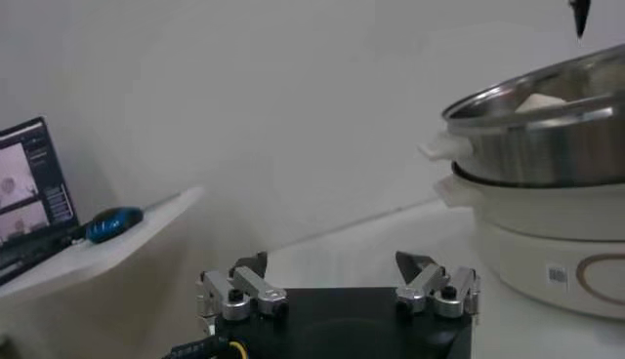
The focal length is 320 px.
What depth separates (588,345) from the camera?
0.290m

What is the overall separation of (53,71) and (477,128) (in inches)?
33.56

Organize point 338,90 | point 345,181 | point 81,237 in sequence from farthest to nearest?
point 345,181 > point 338,90 > point 81,237

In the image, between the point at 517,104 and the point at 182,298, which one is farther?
the point at 182,298

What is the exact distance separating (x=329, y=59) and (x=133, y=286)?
0.747 m

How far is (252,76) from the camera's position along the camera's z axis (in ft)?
2.207

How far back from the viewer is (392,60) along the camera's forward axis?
64.6 centimetres

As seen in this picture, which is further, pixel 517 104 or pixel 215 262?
pixel 215 262

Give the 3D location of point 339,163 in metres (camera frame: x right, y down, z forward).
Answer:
(0.052, -0.042, 0.709)

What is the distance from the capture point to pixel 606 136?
0.245 meters

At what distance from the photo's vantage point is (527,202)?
0.306 metres

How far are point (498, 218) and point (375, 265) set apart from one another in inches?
9.61

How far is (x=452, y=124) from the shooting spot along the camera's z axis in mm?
361

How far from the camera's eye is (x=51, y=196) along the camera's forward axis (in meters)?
0.675

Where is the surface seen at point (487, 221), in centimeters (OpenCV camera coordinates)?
(20.1, 4.6, 37.2)

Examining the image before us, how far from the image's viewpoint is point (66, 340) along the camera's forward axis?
0.893m

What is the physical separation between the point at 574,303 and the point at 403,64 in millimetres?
496

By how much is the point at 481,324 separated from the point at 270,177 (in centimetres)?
50.1

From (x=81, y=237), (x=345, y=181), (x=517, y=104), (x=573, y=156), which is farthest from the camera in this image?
(x=345, y=181)

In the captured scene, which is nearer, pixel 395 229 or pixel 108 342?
pixel 395 229

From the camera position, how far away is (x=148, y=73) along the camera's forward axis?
2.249 feet

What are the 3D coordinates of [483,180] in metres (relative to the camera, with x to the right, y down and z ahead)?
(0.182, -0.002, 0.346)

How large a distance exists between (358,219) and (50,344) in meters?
0.945
